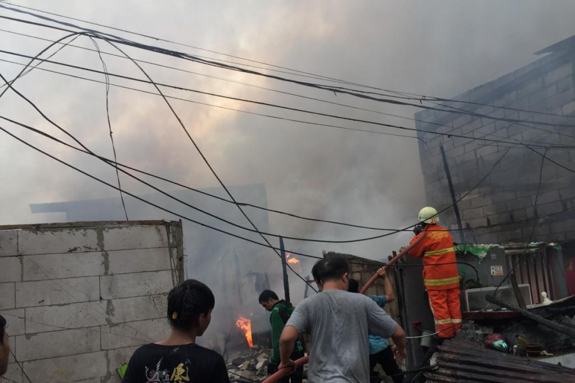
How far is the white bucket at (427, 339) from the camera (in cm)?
604.7
